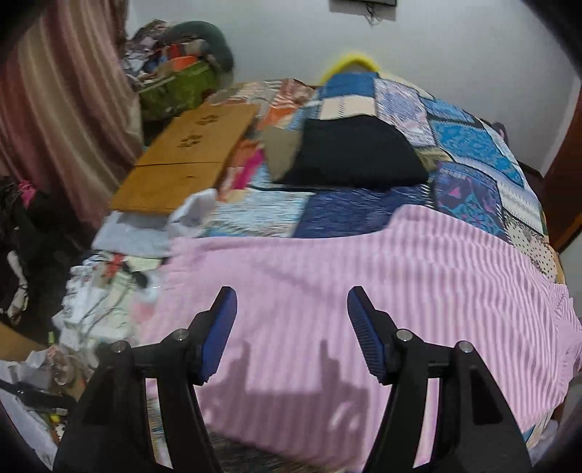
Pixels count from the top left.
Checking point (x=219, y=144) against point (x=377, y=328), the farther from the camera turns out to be point (x=219, y=144).
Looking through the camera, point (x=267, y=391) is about 6.5 inches away.
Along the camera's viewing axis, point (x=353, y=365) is 6.8 inches out.
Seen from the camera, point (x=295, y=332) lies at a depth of 7.8 inches.
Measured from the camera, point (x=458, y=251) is 8.1 inches away.
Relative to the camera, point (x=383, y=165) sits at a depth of 13.5 inches.
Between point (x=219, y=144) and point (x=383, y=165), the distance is 16.9 inches.
